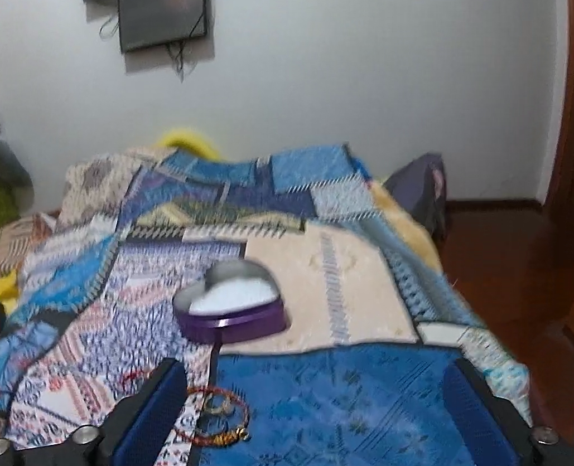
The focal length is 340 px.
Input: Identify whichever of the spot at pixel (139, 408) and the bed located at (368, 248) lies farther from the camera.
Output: The bed located at (368, 248).
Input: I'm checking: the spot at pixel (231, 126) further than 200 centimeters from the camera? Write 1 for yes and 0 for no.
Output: 0
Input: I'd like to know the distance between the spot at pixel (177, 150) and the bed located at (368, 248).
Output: About 77.4 centimeters.
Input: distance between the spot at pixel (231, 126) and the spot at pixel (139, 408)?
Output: About 154.2 centimeters.
